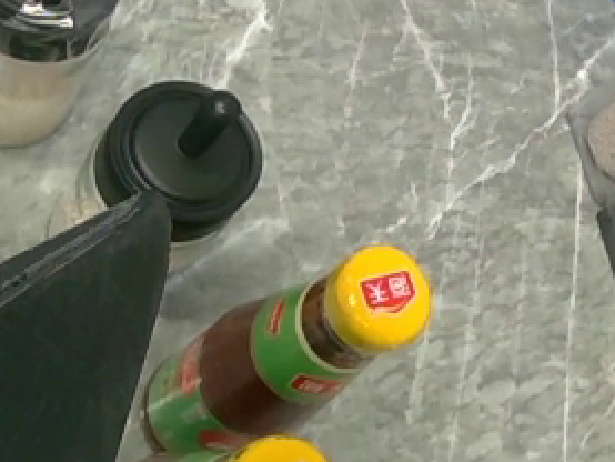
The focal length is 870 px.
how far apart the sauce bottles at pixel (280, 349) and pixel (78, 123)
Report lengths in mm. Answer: 210
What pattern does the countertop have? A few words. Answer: Grey marble-like with white veins
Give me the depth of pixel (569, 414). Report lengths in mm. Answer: 526
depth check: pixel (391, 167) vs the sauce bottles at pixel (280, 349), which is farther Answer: pixel (391, 167)
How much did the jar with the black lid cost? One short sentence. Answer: I can't tell its price from the photo.
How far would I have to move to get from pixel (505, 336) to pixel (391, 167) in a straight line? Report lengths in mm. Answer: 123
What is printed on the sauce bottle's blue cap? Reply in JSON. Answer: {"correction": "The cap is yellow, not blue", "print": "a red emblem with white characters"}
